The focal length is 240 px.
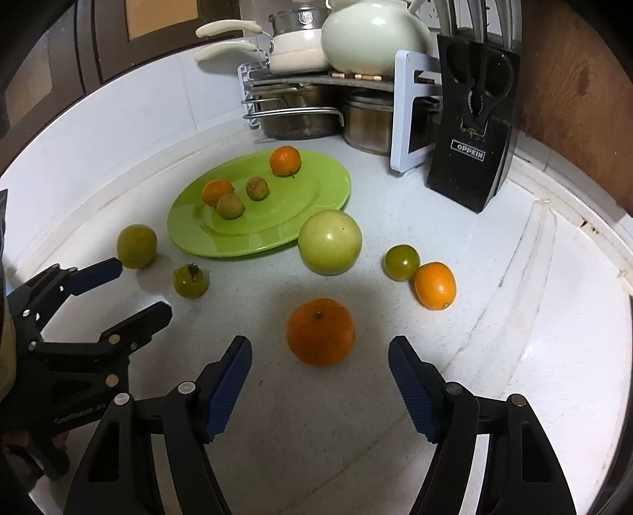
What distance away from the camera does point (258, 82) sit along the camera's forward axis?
351 mm

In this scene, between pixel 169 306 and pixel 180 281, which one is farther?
pixel 180 281

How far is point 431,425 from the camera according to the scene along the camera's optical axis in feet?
0.202

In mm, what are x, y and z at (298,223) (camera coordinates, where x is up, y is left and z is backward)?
(45, 20, -219)

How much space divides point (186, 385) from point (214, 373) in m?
0.013

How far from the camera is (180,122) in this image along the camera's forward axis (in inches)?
15.22

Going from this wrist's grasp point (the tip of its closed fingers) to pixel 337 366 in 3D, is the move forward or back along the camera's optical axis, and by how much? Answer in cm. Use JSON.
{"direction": "forward", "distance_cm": 1.9}

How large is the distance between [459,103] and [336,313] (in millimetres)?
249

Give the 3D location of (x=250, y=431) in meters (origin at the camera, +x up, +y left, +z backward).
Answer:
(-0.097, 0.042, -0.122)

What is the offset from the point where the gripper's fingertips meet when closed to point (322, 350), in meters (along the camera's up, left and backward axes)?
(-0.006, 0.000, -0.001)

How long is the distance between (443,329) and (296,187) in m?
0.222

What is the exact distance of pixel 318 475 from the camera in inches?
4.08

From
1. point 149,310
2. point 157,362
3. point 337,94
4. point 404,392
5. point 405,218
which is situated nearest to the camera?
point 404,392

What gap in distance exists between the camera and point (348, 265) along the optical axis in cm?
17.9

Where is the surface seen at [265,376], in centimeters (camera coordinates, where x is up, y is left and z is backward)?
(-6.8, 3.5, -14.6)

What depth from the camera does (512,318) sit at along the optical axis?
15.4cm

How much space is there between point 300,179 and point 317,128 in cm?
17.3

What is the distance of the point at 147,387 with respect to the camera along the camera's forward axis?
5.40 inches

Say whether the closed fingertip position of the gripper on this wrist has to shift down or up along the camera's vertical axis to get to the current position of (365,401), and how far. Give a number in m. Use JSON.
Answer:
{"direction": "down", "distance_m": 0.041}

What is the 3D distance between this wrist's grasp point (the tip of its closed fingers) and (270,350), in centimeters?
4.8

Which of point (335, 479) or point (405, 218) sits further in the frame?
point (405, 218)

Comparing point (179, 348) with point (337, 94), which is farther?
point (337, 94)

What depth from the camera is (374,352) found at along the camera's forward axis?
0.499 ft

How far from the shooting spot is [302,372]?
147mm

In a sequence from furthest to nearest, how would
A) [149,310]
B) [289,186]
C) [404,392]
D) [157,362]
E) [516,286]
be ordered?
[289,186]
[516,286]
[157,362]
[149,310]
[404,392]

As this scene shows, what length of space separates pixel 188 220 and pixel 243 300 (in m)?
0.133

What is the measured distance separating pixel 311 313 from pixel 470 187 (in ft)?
0.762
